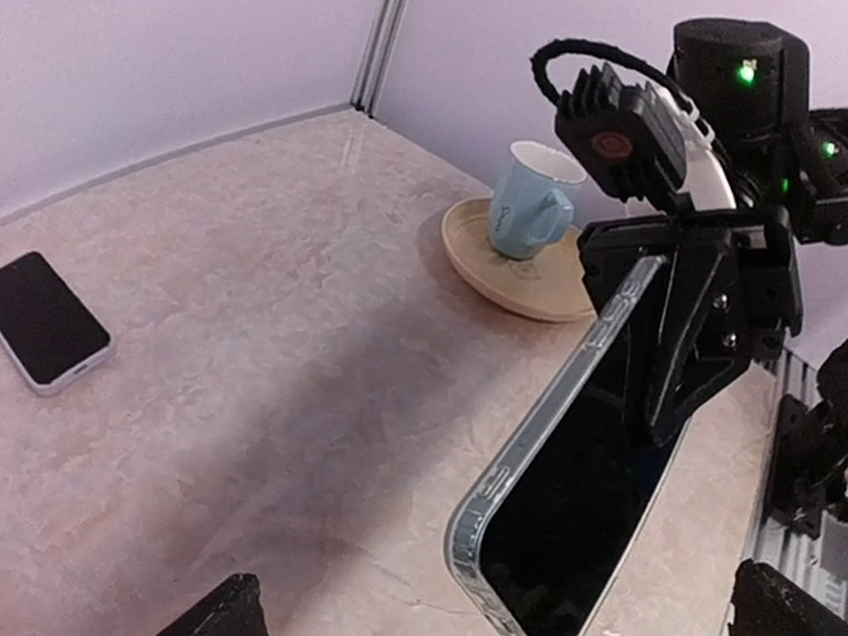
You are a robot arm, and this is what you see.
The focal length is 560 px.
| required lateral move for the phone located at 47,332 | left |
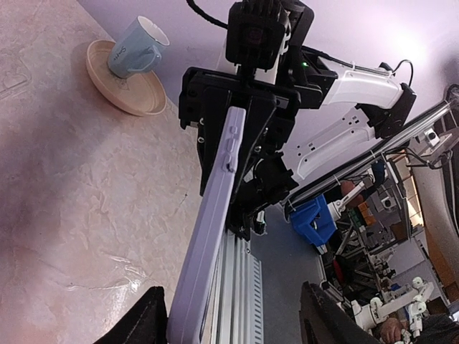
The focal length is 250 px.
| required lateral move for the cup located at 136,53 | left |
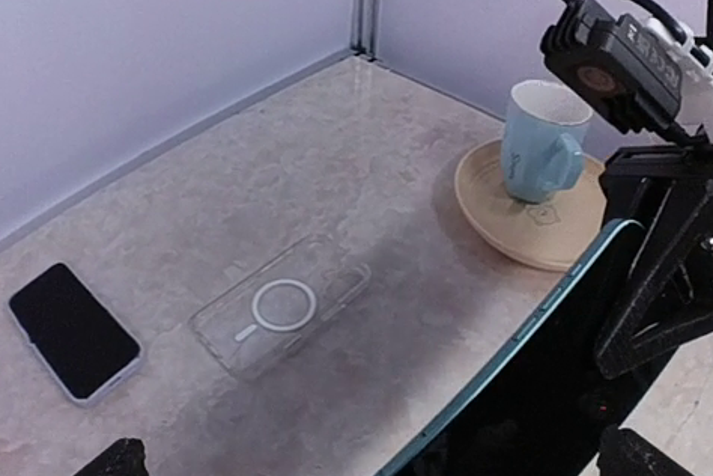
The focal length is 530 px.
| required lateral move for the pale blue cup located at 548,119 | right |
